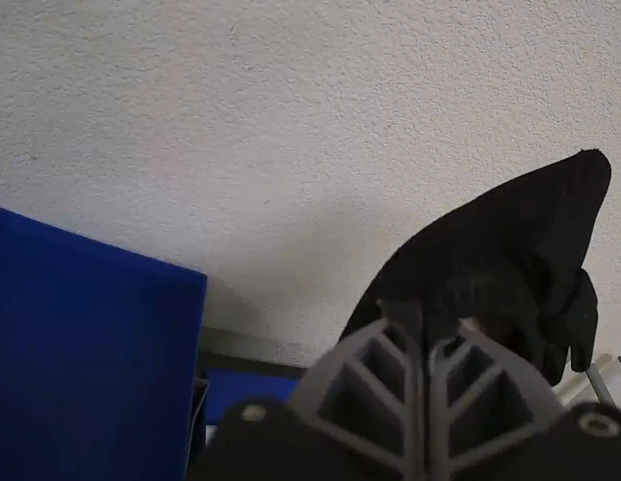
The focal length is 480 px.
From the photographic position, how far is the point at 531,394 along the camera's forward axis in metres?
0.078

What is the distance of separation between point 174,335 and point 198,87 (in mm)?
183

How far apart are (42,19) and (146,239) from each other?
170mm

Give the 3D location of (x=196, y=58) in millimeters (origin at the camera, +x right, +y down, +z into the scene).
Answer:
(-68, -105, 282)

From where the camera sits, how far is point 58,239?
0.366m

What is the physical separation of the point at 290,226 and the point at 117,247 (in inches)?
5.09

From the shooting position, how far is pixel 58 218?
0.362 meters

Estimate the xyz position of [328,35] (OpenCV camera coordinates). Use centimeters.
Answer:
(0.7, -11.9, 27.3)

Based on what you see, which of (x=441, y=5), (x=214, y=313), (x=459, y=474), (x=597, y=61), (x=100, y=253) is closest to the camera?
(x=459, y=474)

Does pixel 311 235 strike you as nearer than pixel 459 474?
No

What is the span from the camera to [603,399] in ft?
1.414

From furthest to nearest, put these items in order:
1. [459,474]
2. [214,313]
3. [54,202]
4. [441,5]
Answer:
[214,313], [54,202], [441,5], [459,474]

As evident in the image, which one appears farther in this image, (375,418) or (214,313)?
(214,313)

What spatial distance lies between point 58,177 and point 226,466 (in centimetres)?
31.6

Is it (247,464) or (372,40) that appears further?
(372,40)

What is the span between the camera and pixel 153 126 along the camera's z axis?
1.028 ft

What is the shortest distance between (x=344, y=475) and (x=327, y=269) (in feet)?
1.145

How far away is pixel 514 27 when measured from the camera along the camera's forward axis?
269 mm

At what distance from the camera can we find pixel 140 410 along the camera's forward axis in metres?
0.328

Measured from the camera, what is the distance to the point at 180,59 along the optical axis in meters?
0.282

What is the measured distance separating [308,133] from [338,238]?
4.01 inches

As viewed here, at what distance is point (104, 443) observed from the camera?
303 mm

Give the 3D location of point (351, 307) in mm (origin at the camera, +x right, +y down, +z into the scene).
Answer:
(36, 64, 457)
